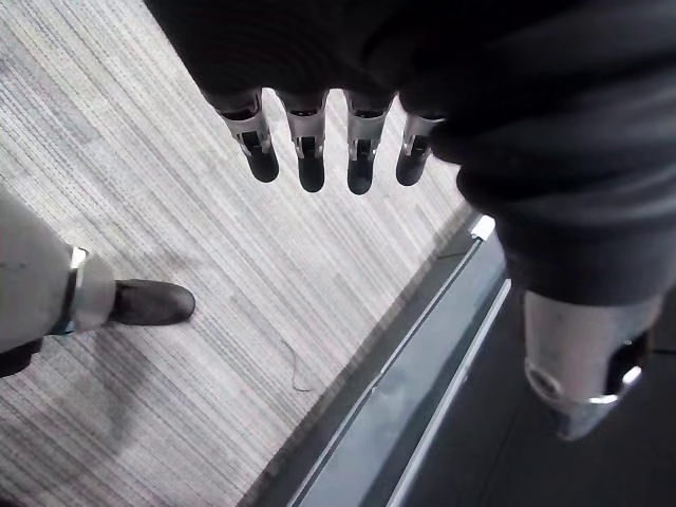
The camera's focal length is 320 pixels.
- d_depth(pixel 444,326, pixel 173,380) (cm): 8.7
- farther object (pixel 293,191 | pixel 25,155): pixel 293,191
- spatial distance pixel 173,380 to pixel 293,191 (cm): 36.7
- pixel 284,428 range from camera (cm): 54.1
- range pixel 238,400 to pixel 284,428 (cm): 9.4
